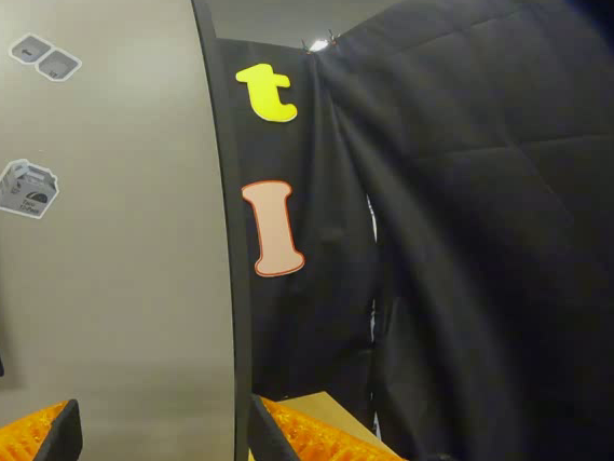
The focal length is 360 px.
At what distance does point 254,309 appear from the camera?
0.929m

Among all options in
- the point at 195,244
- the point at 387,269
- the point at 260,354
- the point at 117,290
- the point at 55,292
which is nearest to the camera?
the point at 55,292

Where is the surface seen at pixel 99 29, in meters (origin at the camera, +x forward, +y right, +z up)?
(0.202, -0.143, 0.198)

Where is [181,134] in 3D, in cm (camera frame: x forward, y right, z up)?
(24.5, -9.1, 8.7)

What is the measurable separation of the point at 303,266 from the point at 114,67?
36.01 inches

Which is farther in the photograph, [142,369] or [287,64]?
[287,64]

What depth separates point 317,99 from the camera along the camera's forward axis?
47.38 inches

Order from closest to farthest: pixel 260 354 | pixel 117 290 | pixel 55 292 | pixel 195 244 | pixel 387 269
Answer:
pixel 55 292 → pixel 117 290 → pixel 195 244 → pixel 260 354 → pixel 387 269

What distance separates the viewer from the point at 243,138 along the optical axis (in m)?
0.990

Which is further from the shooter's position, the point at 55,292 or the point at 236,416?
the point at 236,416

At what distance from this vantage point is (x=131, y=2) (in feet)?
0.716

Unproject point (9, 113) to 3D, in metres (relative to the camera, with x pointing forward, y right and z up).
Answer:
(0.158, -0.191, 0.103)

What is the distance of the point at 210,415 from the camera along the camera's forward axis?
0.263 metres

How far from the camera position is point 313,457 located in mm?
94

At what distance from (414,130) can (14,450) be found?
1045 millimetres

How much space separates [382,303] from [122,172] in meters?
1.023

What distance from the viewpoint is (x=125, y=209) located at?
0.216 meters

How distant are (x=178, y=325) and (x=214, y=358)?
5.0cm

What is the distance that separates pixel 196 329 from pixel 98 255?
0.342 feet

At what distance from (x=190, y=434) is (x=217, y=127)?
31.1 cm

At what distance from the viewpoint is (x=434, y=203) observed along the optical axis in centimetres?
91.2

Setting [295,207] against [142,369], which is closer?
[142,369]

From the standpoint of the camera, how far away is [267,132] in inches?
41.43
